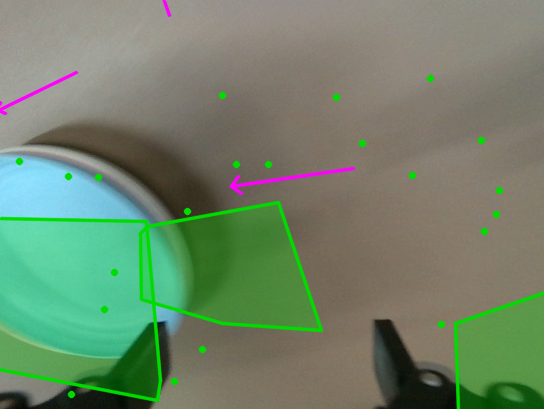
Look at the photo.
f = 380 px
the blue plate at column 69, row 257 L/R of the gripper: left
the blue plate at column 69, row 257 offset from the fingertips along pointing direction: 0.13 m
